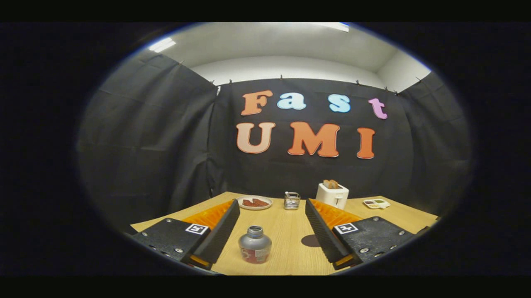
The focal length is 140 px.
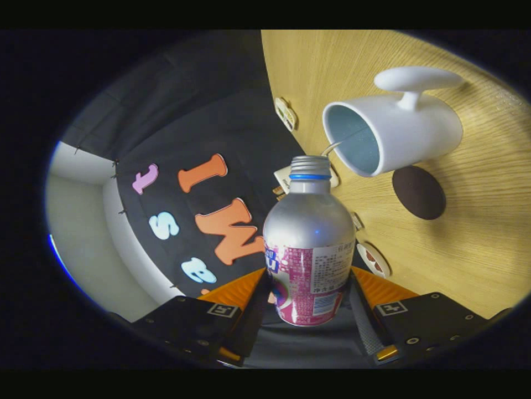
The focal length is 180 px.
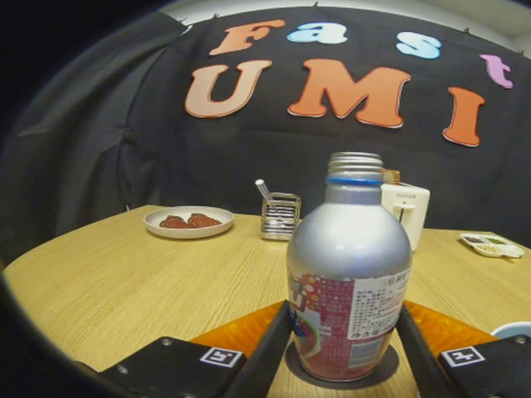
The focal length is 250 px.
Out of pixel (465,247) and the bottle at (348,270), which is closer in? bottle at (348,270)
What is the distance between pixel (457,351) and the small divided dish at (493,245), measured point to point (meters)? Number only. 0.630
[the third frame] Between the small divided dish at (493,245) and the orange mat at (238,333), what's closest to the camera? orange mat
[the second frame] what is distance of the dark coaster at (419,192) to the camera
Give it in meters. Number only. 0.178
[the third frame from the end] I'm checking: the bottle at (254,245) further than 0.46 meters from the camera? No.
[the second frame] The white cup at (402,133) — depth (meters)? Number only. 0.088
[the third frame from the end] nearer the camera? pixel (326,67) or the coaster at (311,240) coaster at (311,240)
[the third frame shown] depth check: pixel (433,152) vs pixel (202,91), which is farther pixel (202,91)
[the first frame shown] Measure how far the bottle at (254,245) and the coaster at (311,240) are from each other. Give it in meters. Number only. 0.249
